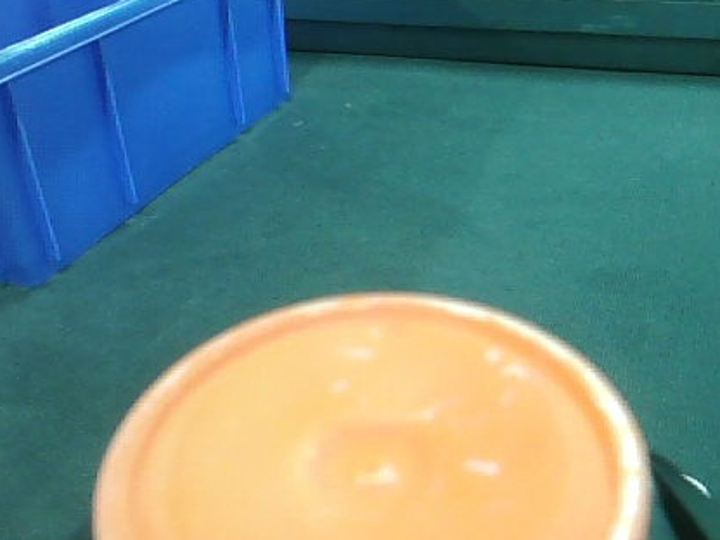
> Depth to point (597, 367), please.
about 20.8 in
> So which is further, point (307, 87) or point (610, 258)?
point (307, 87)
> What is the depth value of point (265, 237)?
about 27.6 in
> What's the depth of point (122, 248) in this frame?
about 27.7 in
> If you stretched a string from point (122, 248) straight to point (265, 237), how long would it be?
about 4.6 in
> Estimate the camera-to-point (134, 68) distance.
about 28.1 in
